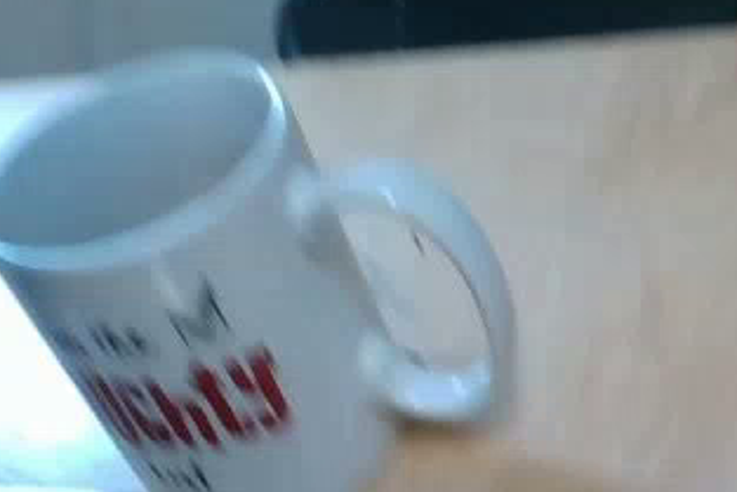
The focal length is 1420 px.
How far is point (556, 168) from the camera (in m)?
0.469
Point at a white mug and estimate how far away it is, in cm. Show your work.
Position in the image: (253, 290)
Endpoints: (116, 70), (383, 461)
Size in the image = sqrt((383 - 116)^2 + (461 - 70)^2) = 473 px
True size ≈ 12.4 cm
Depth = focal length * true size / size in the image = 1420 * 12.4 / 473 = 37.2 cm
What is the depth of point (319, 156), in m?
0.510
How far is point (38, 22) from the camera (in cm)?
127.7
